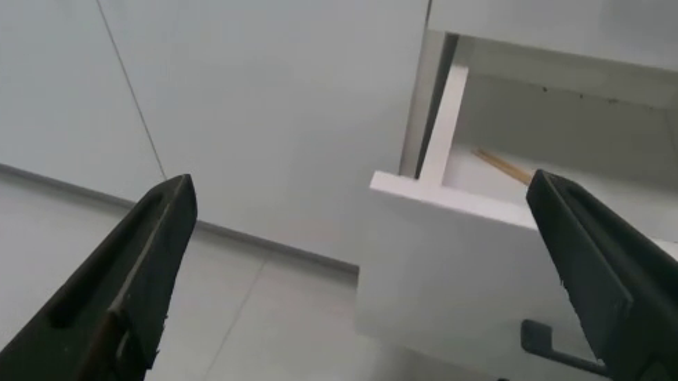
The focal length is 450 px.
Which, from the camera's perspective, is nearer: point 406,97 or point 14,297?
point 406,97

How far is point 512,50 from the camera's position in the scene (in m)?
0.631

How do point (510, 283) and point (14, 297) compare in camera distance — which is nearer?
point (510, 283)

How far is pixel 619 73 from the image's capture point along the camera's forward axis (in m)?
0.614

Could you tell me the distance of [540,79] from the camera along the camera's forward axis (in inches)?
25.62

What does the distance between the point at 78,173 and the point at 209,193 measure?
0.856 ft

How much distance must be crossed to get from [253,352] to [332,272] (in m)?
0.196

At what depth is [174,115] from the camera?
606mm

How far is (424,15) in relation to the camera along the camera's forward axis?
418 millimetres

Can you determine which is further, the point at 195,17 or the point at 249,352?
the point at 249,352

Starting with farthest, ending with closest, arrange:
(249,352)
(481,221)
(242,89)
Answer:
(249,352) → (242,89) → (481,221)

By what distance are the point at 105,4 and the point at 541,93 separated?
0.572 meters

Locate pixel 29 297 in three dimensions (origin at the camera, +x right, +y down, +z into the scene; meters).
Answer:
(-0.553, 0.191, 0.778)

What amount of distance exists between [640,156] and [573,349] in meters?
0.343

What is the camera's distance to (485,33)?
411mm

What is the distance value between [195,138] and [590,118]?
1.768 ft

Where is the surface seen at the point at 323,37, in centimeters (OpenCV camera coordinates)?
(-1.7, -15.4, 46.2)

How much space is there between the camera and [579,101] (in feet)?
2.093

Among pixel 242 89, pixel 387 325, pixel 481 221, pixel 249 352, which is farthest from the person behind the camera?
pixel 249 352

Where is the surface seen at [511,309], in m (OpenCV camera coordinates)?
(0.129, 0.090, 0.337)

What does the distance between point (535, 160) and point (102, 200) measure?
2.671ft

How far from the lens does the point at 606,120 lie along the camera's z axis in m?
0.612

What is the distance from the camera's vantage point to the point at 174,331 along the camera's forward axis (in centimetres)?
74.5
